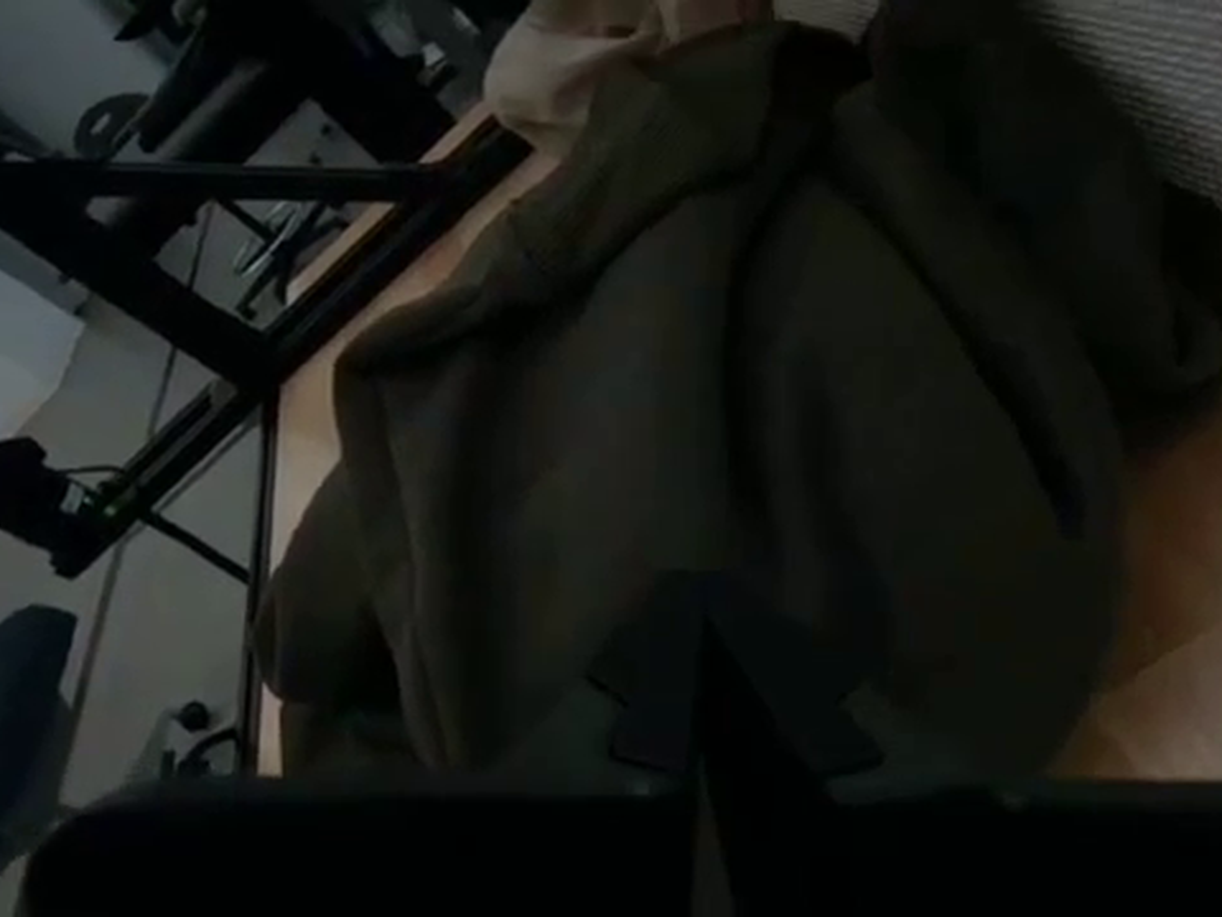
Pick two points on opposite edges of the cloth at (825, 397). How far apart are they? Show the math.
True size ≈ 24.0 cm
Endpoints: (333, 399), (1138, 396)
Size in the image = sqrt((1138 - 333)^2 + (399 - 396)^2) = 805 px
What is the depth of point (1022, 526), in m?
0.186
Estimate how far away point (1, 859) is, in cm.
132.2
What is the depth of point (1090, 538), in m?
0.181
